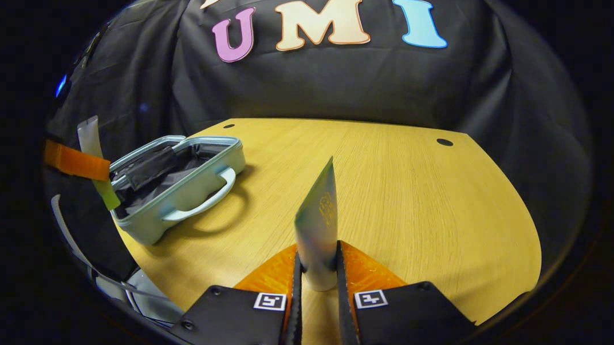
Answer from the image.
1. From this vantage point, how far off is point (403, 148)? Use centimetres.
43.1
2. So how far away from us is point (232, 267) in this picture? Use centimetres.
19.5
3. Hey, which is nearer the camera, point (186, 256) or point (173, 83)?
point (186, 256)
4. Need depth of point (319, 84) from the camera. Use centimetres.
62.1
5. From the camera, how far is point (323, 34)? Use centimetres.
49.0
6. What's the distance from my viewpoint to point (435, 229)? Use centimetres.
20.8
